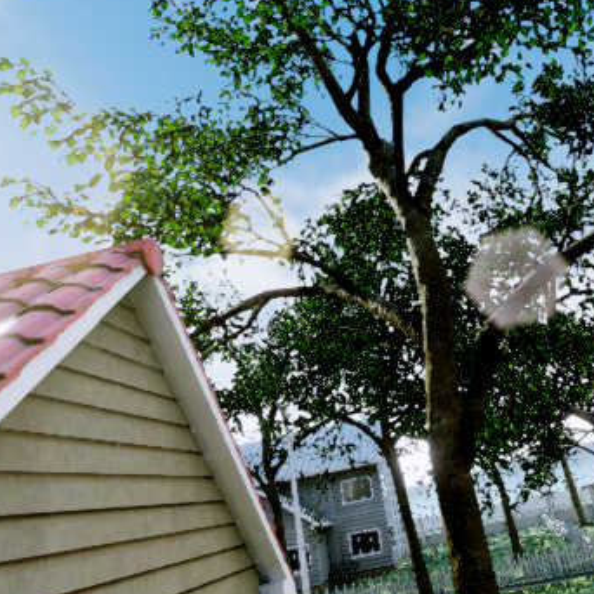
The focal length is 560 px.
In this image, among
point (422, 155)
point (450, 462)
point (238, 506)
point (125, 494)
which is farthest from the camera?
point (422, 155)

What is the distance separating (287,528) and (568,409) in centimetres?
2404

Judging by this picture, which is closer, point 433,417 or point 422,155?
point 433,417

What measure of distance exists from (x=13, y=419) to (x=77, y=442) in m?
0.67

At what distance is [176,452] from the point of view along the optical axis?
233 inches

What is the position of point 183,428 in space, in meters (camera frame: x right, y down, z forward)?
(-1.12, 1.33, 6.17)

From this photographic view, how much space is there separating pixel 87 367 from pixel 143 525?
1.45 m

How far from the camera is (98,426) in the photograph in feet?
15.7

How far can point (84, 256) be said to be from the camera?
5.53 metres

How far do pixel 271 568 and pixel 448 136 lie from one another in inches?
257

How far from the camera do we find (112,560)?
462cm

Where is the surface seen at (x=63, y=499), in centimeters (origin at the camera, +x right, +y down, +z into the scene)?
(-156, 137, 424)

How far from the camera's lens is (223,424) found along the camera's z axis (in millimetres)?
6384

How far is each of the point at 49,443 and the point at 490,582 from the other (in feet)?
13.9

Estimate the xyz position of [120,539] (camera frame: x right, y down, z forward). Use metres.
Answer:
(-1.32, 1.86, 4.76)

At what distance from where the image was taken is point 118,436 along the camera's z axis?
5008 mm

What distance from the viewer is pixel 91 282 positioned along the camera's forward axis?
4.71m

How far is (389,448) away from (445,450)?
18318 mm

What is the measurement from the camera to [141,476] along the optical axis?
524 centimetres

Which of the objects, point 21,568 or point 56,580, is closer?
point 21,568

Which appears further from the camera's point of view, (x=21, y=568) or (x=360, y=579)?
(x=360, y=579)

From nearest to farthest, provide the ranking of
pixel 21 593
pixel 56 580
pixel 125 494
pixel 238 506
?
pixel 21 593 → pixel 56 580 → pixel 125 494 → pixel 238 506

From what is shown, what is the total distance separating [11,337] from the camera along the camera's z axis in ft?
12.7
